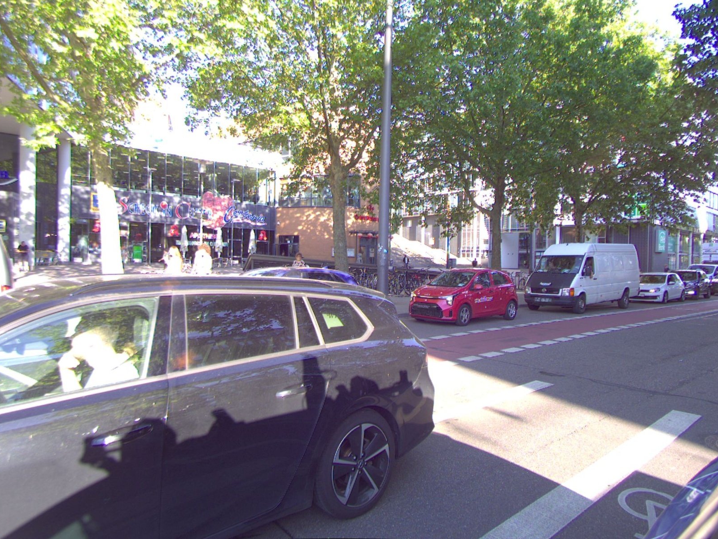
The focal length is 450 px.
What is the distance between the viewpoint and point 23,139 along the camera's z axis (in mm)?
10416

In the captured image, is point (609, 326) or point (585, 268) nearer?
point (609, 326)

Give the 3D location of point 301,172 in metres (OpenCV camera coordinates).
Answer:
(-3.55, -5.71, 27.02)

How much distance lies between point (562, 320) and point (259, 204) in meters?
36.6

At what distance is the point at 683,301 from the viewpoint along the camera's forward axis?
850 inches

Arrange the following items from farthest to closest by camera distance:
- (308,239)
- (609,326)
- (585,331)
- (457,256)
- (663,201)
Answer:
(457,256)
(308,239)
(663,201)
(609,326)
(585,331)

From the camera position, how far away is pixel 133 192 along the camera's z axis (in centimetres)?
3729

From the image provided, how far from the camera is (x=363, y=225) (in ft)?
150

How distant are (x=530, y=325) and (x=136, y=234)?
3538cm

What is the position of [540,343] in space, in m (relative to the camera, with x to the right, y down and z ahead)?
(3.59, 1.41, 9.04)

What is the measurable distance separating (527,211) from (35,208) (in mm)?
37269

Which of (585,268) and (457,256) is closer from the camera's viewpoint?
(585,268)

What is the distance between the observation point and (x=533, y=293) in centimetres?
1629

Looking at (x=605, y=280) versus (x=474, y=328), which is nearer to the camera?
(x=474, y=328)

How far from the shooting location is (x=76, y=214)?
34713mm

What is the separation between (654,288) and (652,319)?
9735 millimetres

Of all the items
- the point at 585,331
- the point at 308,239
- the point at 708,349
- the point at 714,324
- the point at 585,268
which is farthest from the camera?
the point at 308,239

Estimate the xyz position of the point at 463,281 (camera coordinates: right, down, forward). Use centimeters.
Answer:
(282, 32, 1221)

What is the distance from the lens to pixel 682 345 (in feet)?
29.3

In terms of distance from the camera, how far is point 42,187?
109 ft

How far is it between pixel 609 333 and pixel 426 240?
70557 millimetres

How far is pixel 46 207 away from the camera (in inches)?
1313

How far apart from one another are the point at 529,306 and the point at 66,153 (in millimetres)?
34433
